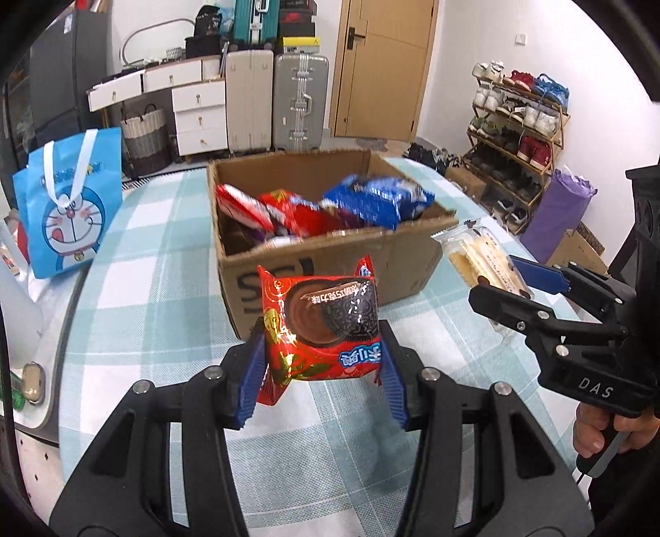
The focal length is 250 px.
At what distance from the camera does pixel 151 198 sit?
479mm

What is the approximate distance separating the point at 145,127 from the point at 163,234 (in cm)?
198.9

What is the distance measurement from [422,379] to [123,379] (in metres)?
0.309

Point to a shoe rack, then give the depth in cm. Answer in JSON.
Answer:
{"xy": [519, 136], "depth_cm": 141.6}

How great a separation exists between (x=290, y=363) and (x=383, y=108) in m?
3.058

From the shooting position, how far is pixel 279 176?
0.350 meters

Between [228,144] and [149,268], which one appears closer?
[149,268]

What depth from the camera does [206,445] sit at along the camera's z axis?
0.147 ft

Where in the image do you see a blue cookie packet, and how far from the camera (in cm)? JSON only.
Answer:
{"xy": [375, 198], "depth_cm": 22.8}

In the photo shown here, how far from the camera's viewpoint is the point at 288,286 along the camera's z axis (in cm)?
11.3

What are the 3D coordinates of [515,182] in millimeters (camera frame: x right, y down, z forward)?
(1575, -619, 1559)

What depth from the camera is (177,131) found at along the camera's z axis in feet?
5.521

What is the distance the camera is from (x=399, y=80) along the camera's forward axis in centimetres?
227.3

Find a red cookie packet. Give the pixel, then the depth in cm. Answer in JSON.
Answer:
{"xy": [319, 322], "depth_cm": 10.7}

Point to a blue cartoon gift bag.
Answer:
[68,210]

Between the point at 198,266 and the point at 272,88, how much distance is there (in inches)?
75.24

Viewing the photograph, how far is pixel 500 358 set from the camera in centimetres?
26.7

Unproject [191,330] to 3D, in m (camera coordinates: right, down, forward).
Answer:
(-0.158, 0.086, 0.268)

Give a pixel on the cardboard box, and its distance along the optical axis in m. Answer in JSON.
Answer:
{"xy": [330, 264], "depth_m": 0.220}

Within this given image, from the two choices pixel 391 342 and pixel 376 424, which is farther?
pixel 376 424

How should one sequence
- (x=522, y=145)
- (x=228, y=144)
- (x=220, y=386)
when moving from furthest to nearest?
(x=228, y=144) → (x=522, y=145) → (x=220, y=386)

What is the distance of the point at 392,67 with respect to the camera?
2.145 m
